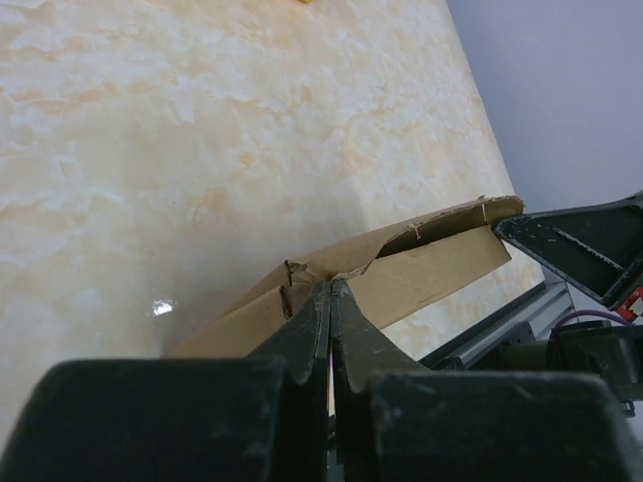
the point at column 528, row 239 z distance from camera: 26.9 centimetres
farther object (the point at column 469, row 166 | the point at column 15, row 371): the point at column 469, row 166
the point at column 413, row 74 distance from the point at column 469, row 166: 15.3 centimetres
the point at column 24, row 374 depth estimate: 19.6 centimetres
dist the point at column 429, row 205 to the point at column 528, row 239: 21.6 centimetres
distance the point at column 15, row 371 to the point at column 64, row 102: 15.3 centimetres
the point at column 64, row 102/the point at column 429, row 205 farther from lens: the point at column 429, row 205
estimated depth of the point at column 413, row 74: 54.6 centimetres
